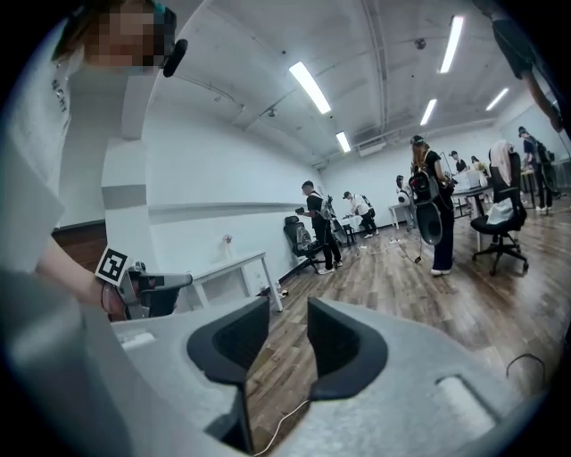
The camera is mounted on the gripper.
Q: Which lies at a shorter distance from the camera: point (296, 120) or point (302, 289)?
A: Point (302, 289), I think.
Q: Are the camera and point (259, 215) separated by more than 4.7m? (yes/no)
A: No.
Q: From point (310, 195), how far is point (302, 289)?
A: Around 1.54m.
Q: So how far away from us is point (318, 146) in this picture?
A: 4.00m.
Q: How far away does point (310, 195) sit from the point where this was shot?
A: The depth is 2.24m.
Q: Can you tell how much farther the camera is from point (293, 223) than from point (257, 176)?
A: Around 0.54m, I think.
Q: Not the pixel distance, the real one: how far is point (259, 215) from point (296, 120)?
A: 2.50m
